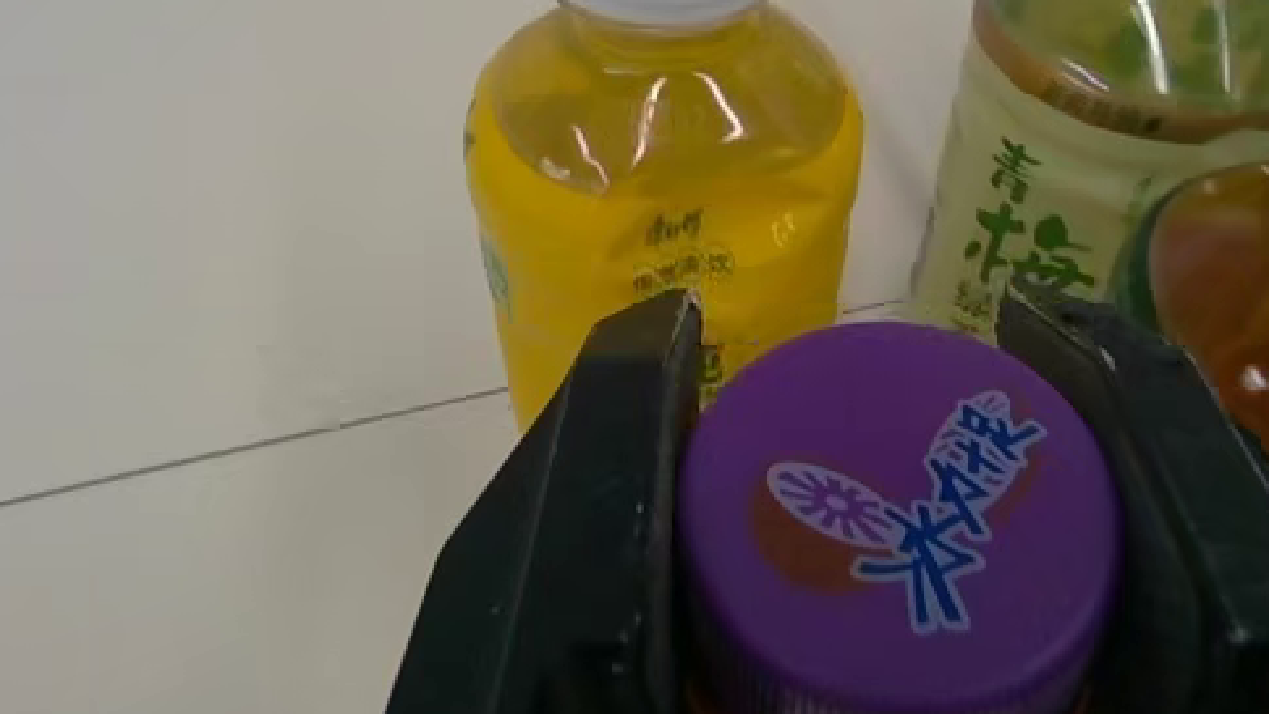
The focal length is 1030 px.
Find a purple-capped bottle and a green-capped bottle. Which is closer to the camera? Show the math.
Purple-capped bottle: pixel (901, 508), depth ≈ 6.7 cm
Green-capped bottle: pixel (1152, 51), depth ≈ 16.2 cm
Comparison: 6.7 < 16.2
Answer: purple-capped bottle
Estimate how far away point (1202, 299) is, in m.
0.13
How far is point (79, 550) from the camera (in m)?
0.22
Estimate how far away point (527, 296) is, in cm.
15.1
